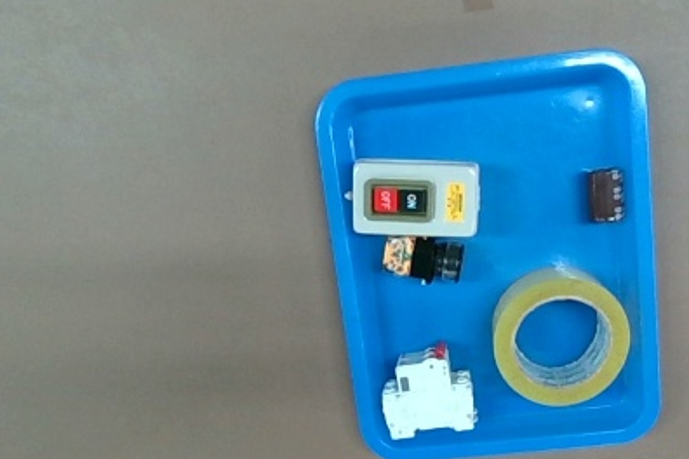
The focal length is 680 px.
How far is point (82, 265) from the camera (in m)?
0.607
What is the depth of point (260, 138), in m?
0.573
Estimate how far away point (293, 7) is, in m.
0.547
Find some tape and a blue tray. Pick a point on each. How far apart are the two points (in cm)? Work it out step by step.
Tape: pixel (564, 385), depth ~ 56.7 cm
Blue tray: pixel (540, 122), depth ~ 55.8 cm
Gap in the image plane ~ 22.0 cm
Depth gap = 56.7 - 55.8 = 0.9 cm
Straight-line distance = sqrt(gap in the image plane**2 + depth gap**2) = sqrt(22.0**2 + 0.9**2) = 22.0 cm
